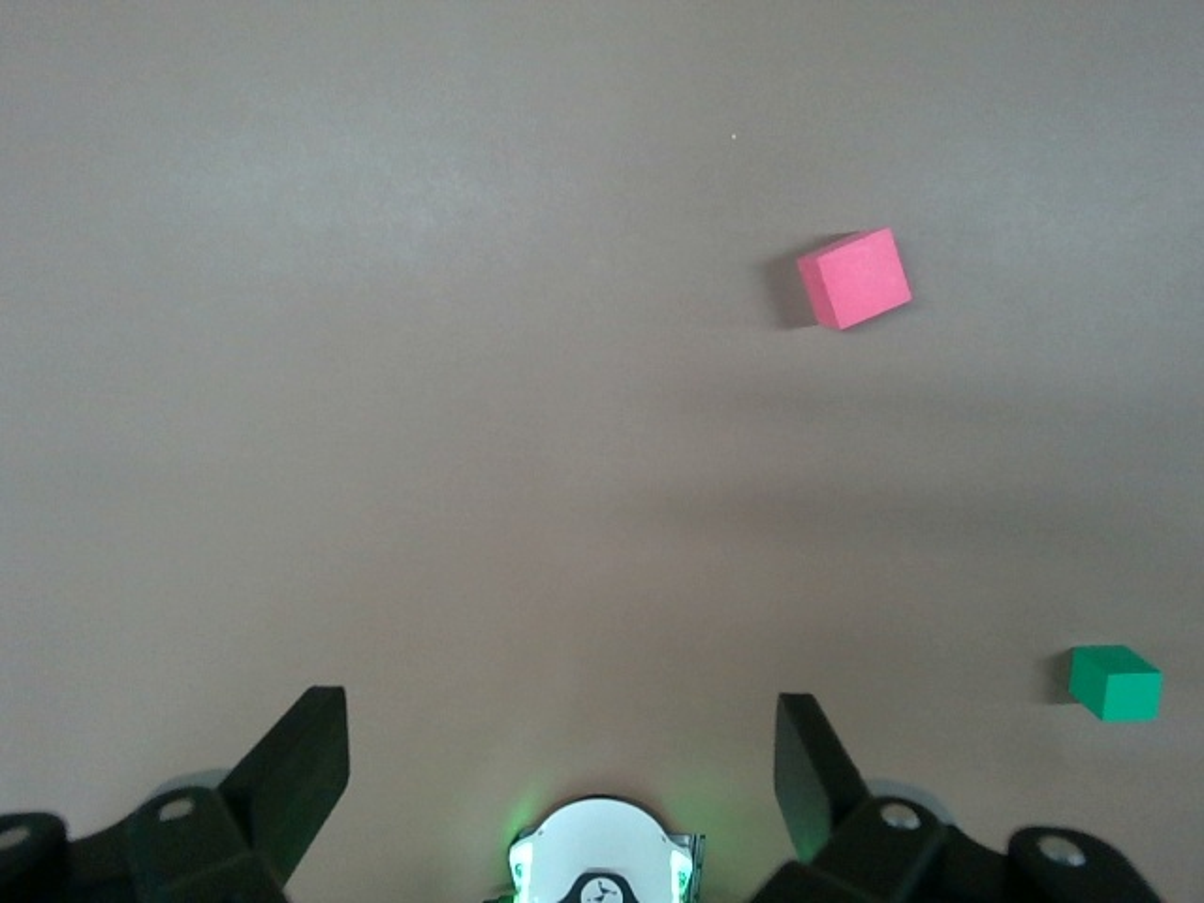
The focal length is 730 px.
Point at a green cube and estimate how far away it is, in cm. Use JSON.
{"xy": [1114, 681], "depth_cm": 65.2}
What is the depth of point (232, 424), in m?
0.65
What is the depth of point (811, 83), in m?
0.58
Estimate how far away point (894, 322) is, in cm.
62.5
